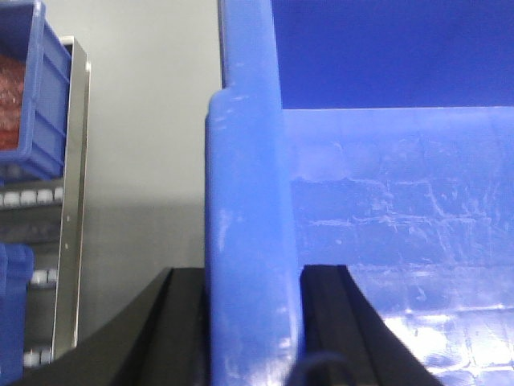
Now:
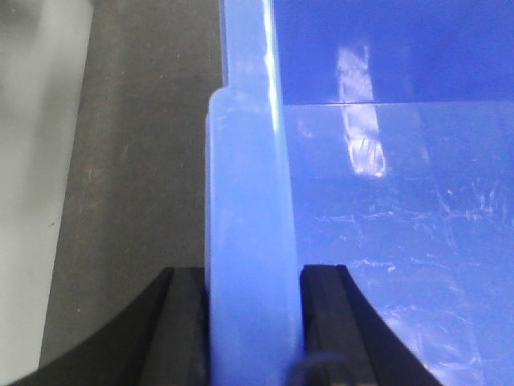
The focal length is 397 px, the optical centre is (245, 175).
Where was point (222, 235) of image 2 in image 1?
moved
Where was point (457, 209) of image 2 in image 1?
[451, 213]
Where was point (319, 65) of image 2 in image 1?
[314, 67]
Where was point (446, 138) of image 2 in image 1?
[440, 140]
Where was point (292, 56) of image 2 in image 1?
[288, 58]
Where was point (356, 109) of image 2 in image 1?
[353, 114]
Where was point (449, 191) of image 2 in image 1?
[443, 195]
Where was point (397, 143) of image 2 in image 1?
[391, 145]
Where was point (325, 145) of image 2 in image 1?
[320, 147]
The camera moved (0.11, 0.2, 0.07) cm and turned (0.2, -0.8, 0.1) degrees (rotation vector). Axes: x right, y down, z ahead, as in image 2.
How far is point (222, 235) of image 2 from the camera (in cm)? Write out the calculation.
Same point in image 1: it moved, so can't triangulate
Estimated depth ≈ 9.1 cm
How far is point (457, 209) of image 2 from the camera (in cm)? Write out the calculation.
Same point in image 1: (451, 213)
Lens distortion: small
Corrected for the turn = (451, 213) rotated by (-0.2, 0.8, -0.1) degrees = (458, 214)
Shift in y = 214 − 209 = 5 px, too small to triangulate
Estimated depth ≈ 28.7 cm
